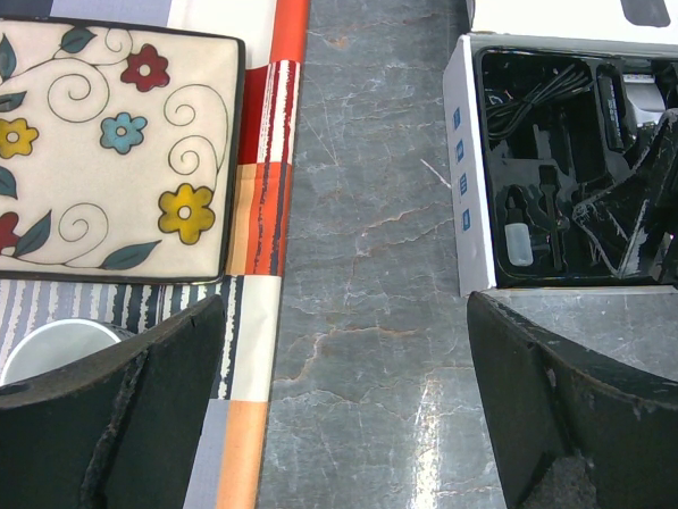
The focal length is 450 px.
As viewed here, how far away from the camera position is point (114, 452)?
81 mm

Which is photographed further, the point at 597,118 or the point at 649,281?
the point at 597,118

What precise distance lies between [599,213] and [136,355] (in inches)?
12.31

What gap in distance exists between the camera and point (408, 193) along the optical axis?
1.255ft

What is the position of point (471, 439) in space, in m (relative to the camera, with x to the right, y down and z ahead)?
(0.104, 0.145, 0.346)

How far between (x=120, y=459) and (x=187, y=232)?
274 mm

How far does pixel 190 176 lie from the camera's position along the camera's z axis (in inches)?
13.84

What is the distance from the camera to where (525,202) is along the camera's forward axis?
334 millimetres

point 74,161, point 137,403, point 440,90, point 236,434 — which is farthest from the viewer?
point 440,90

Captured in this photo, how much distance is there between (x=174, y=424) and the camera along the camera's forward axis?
0.108 metres

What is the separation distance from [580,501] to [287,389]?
0.282 metres

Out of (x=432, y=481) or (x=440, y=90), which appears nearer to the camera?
(x=432, y=481)

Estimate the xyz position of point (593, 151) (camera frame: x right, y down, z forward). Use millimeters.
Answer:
(213, -86, 362)

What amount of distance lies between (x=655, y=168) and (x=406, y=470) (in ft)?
0.868

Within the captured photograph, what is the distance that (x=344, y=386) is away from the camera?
0.345 meters

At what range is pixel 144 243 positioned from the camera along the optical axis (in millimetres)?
338

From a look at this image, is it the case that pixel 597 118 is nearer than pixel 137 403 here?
No

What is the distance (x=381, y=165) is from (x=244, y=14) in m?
0.185

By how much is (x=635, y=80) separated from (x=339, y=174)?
0.280m

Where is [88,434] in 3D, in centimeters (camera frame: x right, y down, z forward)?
(-4.1, 2.9, 7.3)

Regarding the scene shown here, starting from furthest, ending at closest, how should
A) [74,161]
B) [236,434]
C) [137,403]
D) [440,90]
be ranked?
[440,90] → [74,161] → [236,434] → [137,403]

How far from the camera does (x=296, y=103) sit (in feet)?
1.217

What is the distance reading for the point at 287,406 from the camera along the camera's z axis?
33.9 centimetres
